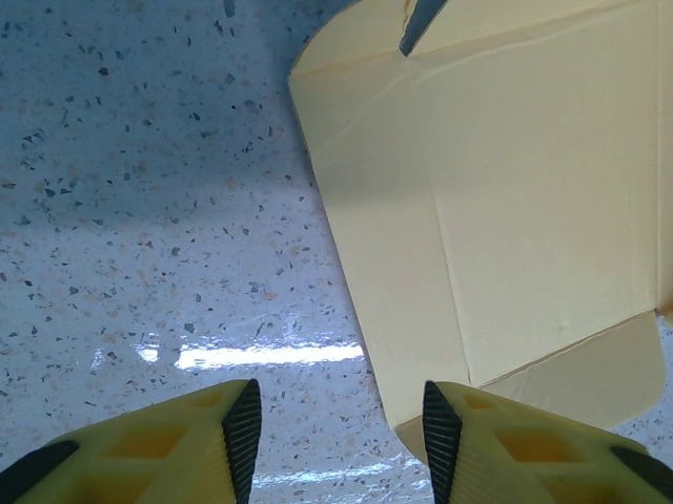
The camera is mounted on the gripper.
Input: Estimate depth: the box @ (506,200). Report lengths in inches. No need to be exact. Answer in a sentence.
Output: I'd say 6 inches.
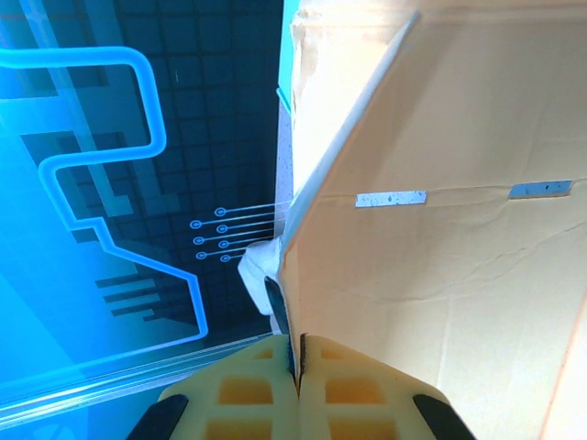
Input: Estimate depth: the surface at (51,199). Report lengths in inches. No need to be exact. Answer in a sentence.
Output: I'd say 18 inches.
